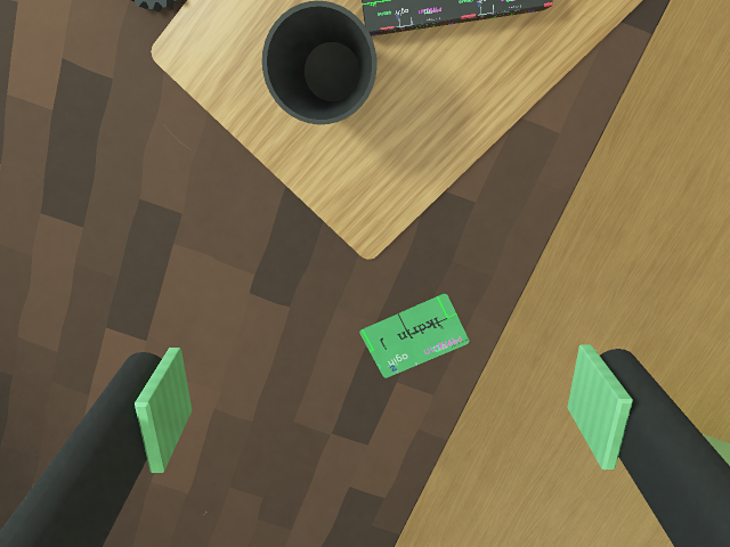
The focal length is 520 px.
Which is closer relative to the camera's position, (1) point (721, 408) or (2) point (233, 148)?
(2) point (233, 148)

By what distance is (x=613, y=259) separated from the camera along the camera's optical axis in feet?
4.052

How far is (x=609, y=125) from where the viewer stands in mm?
1138

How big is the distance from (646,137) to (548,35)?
0.913 m

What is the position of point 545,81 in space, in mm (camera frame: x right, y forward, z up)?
(138, 392, 146)

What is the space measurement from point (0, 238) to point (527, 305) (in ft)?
3.628

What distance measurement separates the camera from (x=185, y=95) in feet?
1.329

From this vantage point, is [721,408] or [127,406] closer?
[127,406]

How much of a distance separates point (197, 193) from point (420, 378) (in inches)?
10.15

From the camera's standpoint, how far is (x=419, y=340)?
467mm

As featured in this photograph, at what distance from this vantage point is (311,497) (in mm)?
528

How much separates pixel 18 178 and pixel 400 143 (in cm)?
32.0

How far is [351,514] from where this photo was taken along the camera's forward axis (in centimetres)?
53.3

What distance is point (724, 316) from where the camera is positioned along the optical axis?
1.274 meters

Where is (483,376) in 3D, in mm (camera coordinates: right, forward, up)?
(308, 1346, -269)

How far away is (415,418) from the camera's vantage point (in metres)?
0.494

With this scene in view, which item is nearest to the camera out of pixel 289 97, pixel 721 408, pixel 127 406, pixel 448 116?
pixel 127 406
